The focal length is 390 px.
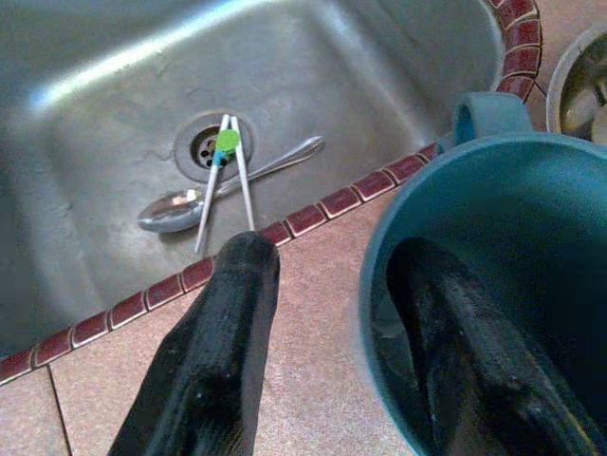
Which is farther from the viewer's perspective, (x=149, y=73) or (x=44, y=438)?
(x=149, y=73)

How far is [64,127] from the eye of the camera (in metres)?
0.39

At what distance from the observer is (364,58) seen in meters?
0.39

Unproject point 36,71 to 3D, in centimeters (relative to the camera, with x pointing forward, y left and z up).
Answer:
(36.6, 25.7, 14.9)

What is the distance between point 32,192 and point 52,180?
0.02m

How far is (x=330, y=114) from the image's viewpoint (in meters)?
0.38

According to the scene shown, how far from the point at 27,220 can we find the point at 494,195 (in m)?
0.38

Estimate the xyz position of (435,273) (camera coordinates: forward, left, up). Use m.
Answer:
(0.079, -0.028, -0.010)

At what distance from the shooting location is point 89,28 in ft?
1.20

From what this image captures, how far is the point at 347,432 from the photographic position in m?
0.15

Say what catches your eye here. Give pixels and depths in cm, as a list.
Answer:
- spoon (180,203): 35.9 cm

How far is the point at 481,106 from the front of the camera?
11.1 centimetres

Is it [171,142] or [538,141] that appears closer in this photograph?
[538,141]

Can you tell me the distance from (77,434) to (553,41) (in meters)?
0.30

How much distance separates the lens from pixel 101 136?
15.56 inches

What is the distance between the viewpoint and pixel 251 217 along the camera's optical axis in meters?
0.36

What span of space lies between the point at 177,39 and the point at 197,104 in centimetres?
7.6

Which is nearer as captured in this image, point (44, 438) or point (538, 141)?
point (538, 141)
